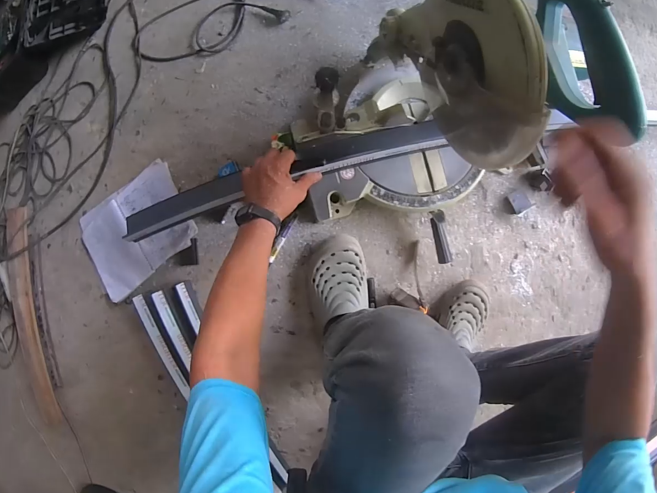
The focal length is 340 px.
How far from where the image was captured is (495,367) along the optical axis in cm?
53.0

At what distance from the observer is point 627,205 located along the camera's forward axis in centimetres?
16.6

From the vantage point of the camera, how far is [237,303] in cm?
39.4

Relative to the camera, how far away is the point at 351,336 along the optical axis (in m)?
0.291

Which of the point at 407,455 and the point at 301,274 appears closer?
the point at 407,455

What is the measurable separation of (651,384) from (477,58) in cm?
39.3

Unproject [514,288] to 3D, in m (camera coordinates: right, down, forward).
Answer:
(0.442, 0.096, 0.720)

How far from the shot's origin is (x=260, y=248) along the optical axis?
1.524 ft

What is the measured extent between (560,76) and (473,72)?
0.100 m

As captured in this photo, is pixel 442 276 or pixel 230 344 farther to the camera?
pixel 442 276

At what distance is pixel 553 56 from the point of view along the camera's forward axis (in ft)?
0.893

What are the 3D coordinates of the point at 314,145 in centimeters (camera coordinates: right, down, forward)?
(-2.9, -17.8, 58.3)

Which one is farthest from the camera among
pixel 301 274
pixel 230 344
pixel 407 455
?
pixel 301 274

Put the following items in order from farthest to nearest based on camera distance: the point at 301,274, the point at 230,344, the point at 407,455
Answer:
1. the point at 301,274
2. the point at 230,344
3. the point at 407,455

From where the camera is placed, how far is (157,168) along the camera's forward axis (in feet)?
2.170

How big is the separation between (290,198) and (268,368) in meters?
0.400

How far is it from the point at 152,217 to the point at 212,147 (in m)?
0.206

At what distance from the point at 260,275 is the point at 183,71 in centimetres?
53.5

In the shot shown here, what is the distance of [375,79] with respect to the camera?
59.2 cm

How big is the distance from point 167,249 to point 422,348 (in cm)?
60.8

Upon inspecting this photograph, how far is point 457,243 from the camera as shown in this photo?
2.328 feet

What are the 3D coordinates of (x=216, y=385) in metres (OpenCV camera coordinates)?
(-0.115, 0.131, 0.301)
